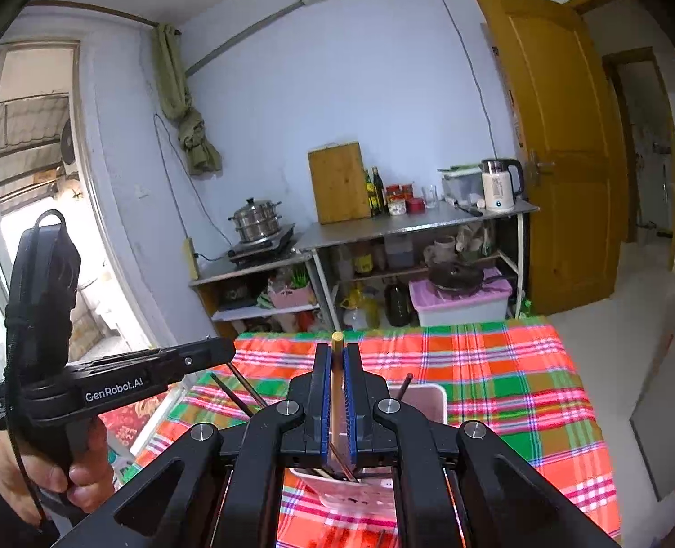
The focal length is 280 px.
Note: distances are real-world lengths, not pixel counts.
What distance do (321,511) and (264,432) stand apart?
1.006 ft

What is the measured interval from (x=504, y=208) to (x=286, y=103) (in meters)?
1.346

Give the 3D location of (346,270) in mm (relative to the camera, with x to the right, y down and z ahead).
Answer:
(55, -18, 1622)

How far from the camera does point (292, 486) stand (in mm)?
287

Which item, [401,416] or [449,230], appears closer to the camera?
[401,416]

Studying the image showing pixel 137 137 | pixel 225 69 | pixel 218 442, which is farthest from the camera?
pixel 225 69

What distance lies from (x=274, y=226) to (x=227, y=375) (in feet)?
3.410

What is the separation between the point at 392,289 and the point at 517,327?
1223 mm

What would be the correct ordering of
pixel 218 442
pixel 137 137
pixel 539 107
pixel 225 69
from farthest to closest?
pixel 225 69, pixel 137 137, pixel 539 107, pixel 218 442

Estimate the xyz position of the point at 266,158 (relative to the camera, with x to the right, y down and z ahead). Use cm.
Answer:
(-43.8, -72.6, 159.0)

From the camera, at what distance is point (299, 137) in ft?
4.985

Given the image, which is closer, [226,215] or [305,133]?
[305,133]

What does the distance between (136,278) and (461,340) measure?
1.367 meters

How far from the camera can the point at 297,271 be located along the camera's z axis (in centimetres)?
139.2

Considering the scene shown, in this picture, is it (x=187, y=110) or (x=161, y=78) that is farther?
(x=187, y=110)

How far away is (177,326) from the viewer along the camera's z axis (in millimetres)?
1286

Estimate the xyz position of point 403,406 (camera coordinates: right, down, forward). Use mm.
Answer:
(21, 42, 79)

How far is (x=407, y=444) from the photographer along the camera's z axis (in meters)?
0.062

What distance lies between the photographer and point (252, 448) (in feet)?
0.194

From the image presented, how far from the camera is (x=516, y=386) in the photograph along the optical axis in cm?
32.8

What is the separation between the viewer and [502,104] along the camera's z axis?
48.04 inches

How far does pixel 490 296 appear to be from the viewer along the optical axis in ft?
4.040

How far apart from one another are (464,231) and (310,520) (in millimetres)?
1510
